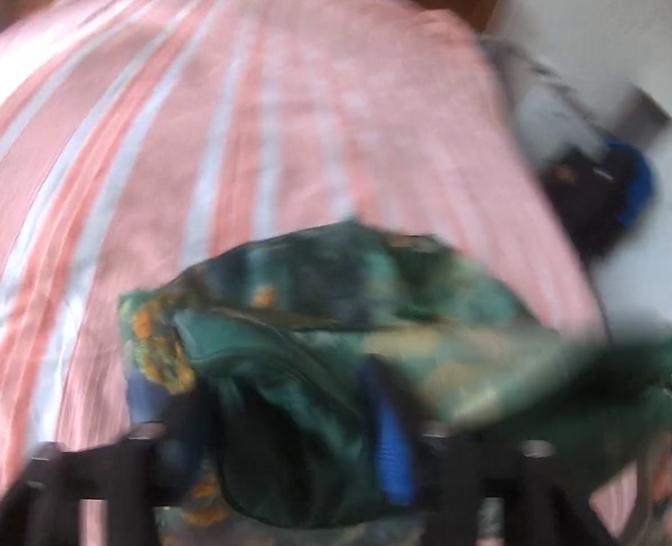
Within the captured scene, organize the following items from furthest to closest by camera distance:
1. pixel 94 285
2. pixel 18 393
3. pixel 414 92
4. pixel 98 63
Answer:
pixel 414 92 → pixel 98 63 → pixel 94 285 → pixel 18 393

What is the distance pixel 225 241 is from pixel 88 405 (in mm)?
225

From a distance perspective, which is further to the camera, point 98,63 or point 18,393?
point 98,63

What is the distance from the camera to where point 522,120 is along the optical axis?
1.39m

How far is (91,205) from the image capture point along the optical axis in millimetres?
308

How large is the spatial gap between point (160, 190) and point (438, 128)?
0.74m

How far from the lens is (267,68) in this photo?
0.66 m

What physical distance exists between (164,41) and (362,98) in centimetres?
47.9

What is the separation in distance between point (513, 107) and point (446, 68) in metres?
0.47

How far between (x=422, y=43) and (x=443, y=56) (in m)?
0.11

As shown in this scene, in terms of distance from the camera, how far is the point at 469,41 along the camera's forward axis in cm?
128.3

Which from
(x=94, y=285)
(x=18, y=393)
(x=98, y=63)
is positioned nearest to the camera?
(x=18, y=393)

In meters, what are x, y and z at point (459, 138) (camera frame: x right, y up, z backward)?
(0.348, 0.365, -0.860)

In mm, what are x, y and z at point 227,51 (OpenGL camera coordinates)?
(-228, 509, -640)

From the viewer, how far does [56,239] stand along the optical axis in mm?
267

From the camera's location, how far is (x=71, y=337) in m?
0.24

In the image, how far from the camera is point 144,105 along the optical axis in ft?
1.40

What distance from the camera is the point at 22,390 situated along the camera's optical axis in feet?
0.62

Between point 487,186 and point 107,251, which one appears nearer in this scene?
point 107,251

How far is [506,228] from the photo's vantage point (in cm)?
69.4

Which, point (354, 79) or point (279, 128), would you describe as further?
point (354, 79)

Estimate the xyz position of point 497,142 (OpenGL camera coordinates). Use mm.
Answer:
(542, 422, -987)

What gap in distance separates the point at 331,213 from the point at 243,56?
1.598ft
